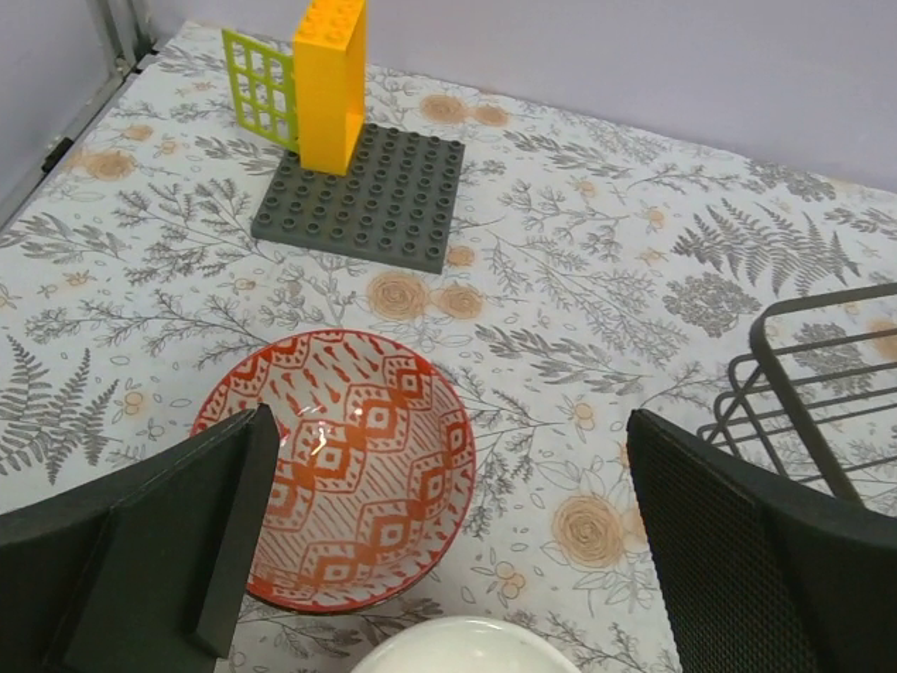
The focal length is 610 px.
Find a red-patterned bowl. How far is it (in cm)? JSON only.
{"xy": [342, 482], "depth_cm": 29.0}
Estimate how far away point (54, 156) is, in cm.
46.0
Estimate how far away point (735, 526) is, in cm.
9.1
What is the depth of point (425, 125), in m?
0.492
